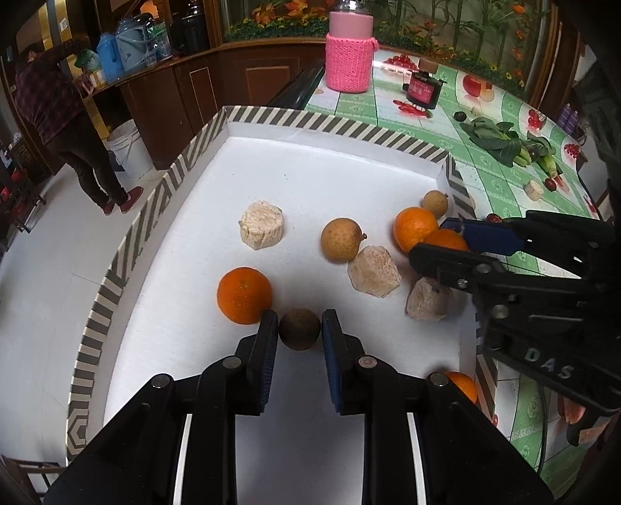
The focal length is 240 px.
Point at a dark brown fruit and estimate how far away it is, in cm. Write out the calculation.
Location: (300, 326)
Edge pixels: (281, 319), (317, 338)
Size in pixels = sqrt((317 - 281)^2 + (338 - 319)^2) = 41 px
Physical size ≈ 2.1 cm
Distance from the camera = focal length * physical size / size in pixels = 240 * 2.1 / 41 = 12.3 cm
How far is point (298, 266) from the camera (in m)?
0.151
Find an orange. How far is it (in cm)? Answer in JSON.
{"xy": [244, 291], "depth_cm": 11.6}
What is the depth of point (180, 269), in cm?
14.4
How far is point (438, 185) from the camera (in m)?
0.199
